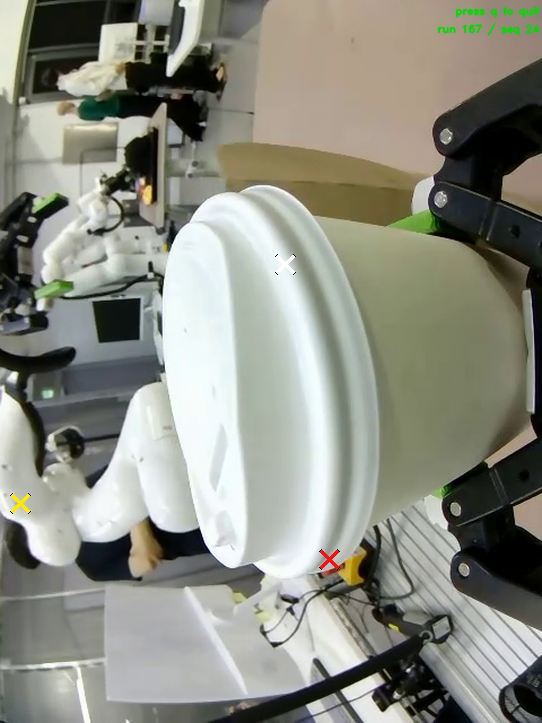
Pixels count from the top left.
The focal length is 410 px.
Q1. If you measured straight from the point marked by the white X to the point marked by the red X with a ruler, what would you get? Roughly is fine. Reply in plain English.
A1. Straight line: 6cm.

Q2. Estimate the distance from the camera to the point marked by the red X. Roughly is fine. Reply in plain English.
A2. 8cm or so.

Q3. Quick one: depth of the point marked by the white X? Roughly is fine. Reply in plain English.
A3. 7cm from the camera.

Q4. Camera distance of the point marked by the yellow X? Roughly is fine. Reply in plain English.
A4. It's 62cm away.

